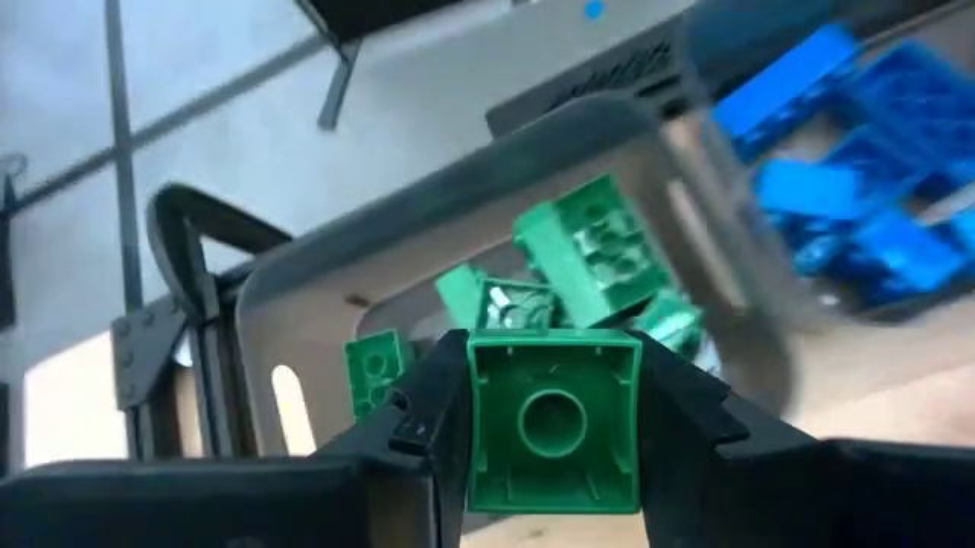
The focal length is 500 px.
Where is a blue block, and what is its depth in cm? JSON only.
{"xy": [780, 98], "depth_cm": 21.5}
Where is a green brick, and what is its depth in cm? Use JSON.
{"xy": [668, 320], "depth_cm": 20.3}
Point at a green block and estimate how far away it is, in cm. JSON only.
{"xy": [553, 378], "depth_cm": 9.2}
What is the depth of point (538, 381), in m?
0.092
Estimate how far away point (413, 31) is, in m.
1.380
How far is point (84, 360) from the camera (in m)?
0.348
